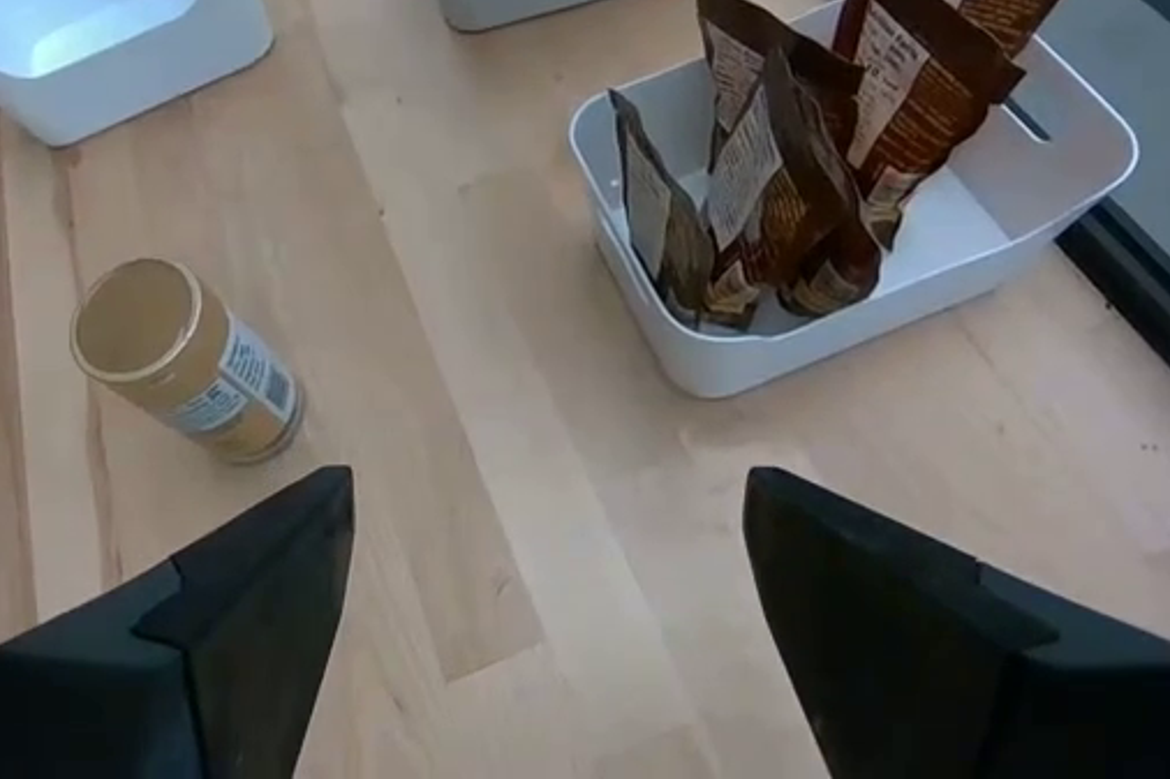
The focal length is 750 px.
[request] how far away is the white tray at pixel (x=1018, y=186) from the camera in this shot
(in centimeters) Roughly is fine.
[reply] 34 cm
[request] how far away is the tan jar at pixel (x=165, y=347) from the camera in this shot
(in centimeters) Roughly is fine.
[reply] 30 cm
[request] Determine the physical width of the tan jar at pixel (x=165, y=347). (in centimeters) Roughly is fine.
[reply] 5 cm
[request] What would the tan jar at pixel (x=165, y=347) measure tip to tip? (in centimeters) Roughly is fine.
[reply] 12 cm
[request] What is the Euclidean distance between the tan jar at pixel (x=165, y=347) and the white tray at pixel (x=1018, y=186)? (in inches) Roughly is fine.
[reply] 15 in
